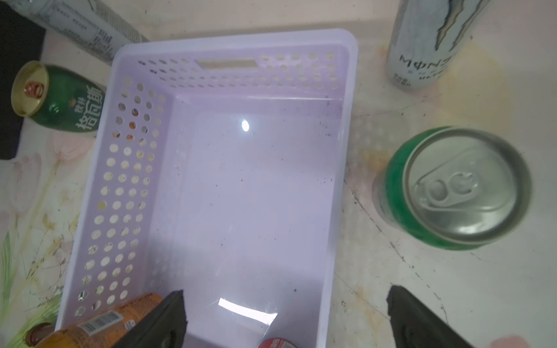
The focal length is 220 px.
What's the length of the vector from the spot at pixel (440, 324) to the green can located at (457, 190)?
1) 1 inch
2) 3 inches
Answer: 2
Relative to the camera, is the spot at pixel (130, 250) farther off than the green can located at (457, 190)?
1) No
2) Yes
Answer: 2
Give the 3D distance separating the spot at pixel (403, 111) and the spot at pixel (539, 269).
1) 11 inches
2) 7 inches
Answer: 2
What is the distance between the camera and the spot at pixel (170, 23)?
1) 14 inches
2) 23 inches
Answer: 1
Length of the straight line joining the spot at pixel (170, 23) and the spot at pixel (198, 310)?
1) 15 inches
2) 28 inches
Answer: 1
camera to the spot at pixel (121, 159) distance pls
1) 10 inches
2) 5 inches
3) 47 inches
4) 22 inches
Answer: 1
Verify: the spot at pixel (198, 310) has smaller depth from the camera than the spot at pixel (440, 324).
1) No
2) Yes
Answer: 1
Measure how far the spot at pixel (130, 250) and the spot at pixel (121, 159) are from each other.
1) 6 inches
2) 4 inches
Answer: 2
